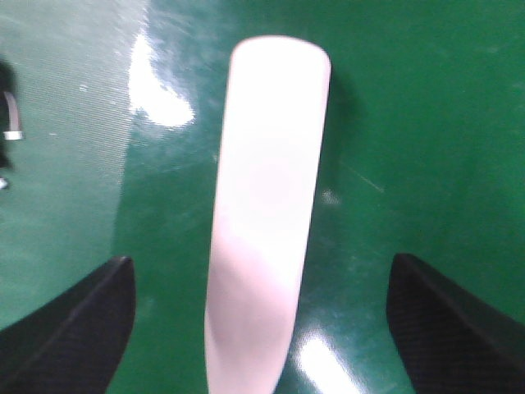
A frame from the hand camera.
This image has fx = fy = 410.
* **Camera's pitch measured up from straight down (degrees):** 12°
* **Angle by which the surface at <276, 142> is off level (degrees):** 6°
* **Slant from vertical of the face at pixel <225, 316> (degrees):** 69°
